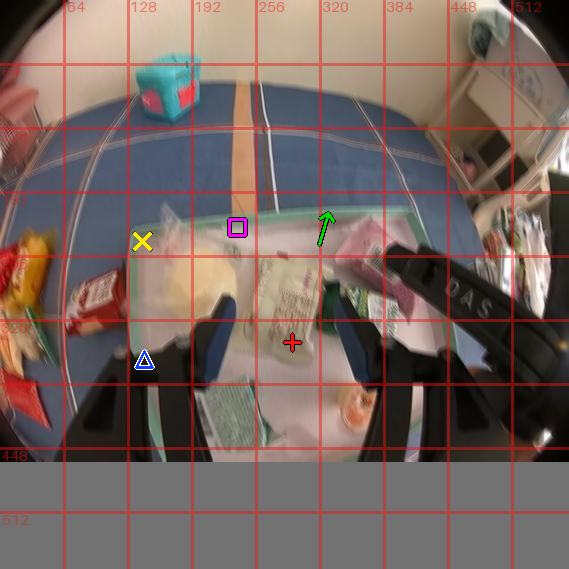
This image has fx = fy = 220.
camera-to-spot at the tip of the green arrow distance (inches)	7.9
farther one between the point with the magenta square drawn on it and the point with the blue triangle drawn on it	point with the magenta square drawn on it
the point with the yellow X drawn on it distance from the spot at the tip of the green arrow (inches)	6.7
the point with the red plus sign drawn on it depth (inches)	6.1
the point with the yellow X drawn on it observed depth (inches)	6.3
